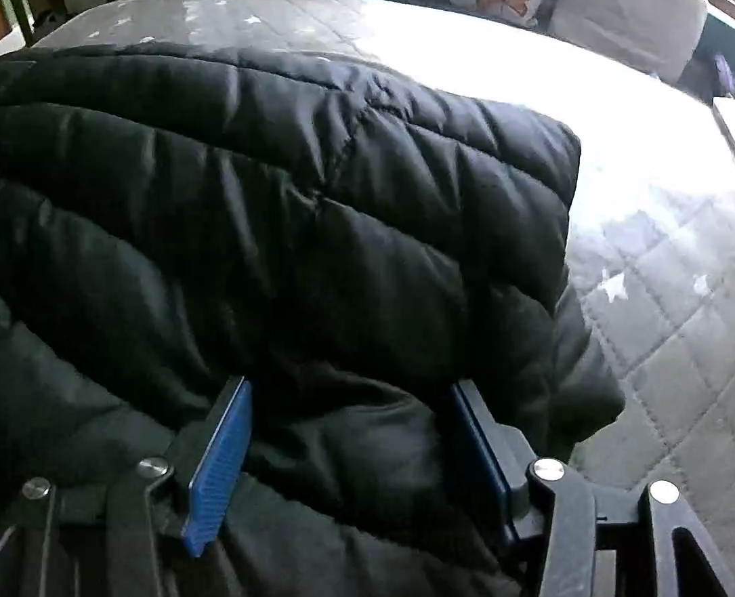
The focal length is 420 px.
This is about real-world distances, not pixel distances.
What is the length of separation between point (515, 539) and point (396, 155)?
0.115m

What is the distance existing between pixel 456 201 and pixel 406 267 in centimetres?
2.8

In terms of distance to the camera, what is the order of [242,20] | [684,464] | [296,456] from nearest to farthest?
1. [296,456]
2. [684,464]
3. [242,20]

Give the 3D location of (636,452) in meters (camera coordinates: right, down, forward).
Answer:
(0.146, 0.084, 0.182)

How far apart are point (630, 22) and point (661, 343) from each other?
6.487 ft

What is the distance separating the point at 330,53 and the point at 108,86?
352 millimetres

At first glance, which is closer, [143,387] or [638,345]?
[143,387]

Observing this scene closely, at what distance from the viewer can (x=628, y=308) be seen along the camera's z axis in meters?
0.227

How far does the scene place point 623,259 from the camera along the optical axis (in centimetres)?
24.8

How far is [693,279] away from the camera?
0.243 m

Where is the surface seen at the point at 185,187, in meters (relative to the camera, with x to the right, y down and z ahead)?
(-0.062, -0.038, 0.130)

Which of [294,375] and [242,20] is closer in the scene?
[294,375]

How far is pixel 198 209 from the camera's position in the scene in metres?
0.130

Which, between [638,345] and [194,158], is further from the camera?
[638,345]

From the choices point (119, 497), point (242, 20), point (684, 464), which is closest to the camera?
point (119, 497)

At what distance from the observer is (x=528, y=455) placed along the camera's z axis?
0.084 metres

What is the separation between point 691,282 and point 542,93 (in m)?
0.255

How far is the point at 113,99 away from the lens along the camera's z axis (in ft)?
0.449

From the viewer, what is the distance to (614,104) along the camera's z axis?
1.271 feet

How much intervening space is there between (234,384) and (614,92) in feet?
1.736

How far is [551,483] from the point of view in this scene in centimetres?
7.3

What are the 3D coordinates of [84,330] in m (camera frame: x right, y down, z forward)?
(-0.098, 0.012, 0.122)

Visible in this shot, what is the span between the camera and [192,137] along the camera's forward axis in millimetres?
136
